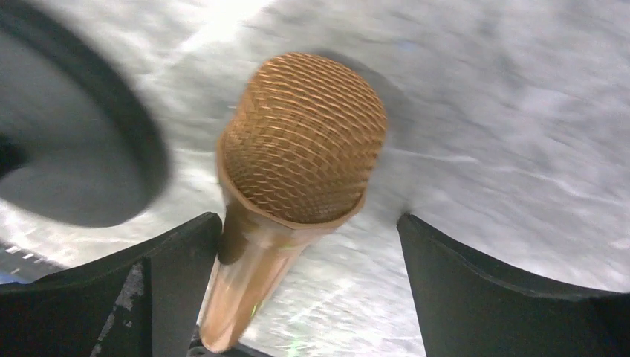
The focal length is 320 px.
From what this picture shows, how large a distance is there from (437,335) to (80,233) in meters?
0.218

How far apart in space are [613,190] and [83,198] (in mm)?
222

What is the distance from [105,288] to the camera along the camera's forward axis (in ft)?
0.233

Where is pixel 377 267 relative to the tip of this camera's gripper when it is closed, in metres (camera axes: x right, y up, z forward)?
(0.037, -0.032, 0.030)

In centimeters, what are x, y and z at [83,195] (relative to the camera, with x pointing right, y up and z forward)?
(-10.8, -0.9, 14.6)

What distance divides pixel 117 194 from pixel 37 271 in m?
0.182

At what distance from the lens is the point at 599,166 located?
0.115 m

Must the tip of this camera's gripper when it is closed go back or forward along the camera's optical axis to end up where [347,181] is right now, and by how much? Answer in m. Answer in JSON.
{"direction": "back", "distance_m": 0.052}

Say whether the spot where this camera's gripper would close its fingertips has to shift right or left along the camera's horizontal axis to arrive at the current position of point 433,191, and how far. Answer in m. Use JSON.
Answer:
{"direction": "right", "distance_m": 0.053}

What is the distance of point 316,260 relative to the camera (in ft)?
0.604

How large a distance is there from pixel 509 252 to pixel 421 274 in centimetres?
6.8

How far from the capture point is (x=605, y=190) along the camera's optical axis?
0.400 feet

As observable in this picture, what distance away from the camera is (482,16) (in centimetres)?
8.9

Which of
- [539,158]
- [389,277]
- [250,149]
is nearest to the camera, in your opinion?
[250,149]

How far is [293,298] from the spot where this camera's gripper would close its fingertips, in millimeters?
97

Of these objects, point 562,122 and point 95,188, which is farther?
point 95,188

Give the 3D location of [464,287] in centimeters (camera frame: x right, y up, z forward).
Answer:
(3.6, -2.7, 7.9)

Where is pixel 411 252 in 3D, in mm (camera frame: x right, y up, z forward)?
(36, -30, 127)

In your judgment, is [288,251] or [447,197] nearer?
[288,251]

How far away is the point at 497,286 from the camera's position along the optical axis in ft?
0.212

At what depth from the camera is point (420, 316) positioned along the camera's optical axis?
0.117 metres

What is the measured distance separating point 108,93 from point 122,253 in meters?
0.062

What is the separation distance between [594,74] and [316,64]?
83 mm

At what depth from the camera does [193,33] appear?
0.105 meters

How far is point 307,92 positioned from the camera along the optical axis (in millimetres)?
92

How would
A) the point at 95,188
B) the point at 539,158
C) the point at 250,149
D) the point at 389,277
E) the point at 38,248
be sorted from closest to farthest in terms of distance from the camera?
the point at 250,149 < the point at 539,158 < the point at 95,188 < the point at 389,277 < the point at 38,248
